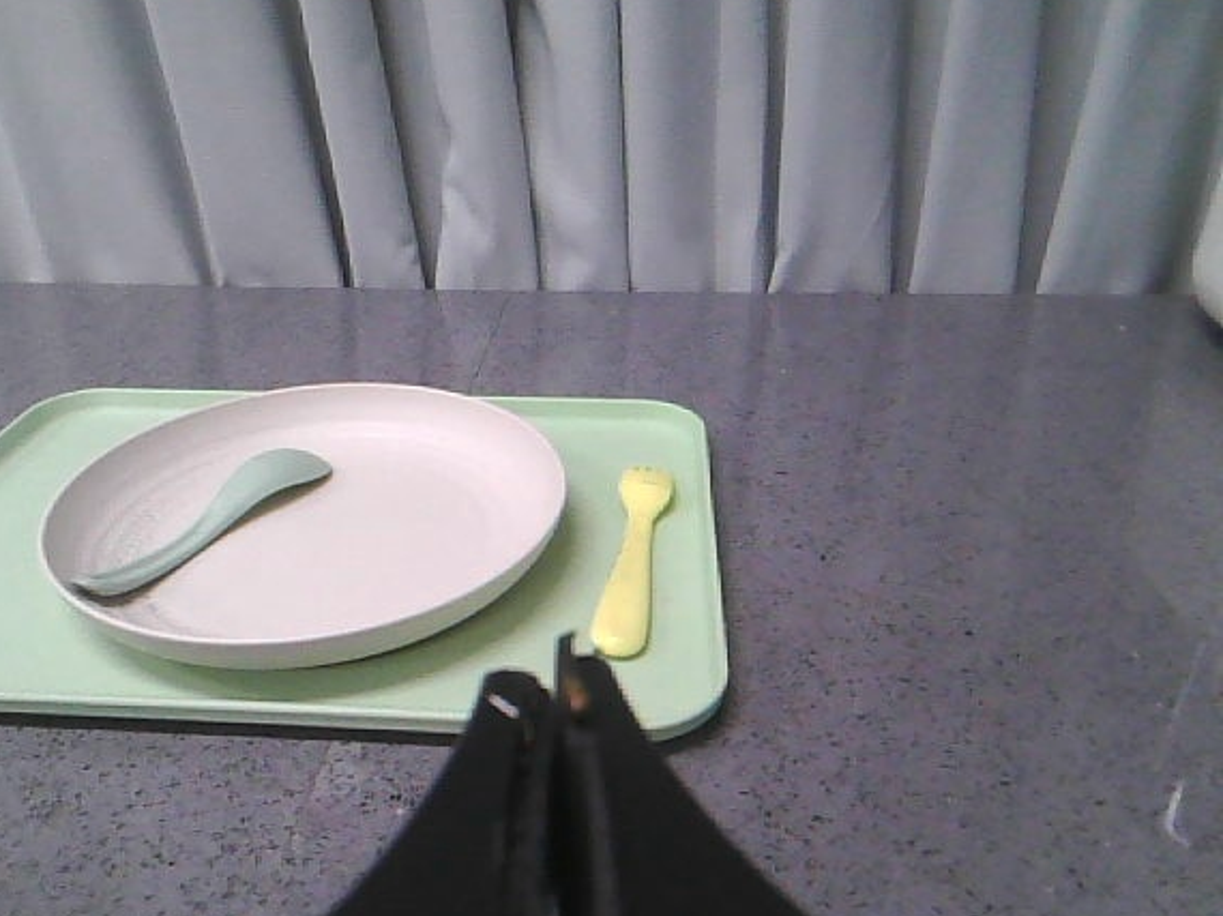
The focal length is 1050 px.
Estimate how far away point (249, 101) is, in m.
0.76
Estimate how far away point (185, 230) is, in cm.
83.1
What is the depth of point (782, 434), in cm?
58.2
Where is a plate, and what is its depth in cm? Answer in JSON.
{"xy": [438, 505], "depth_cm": 51.0}
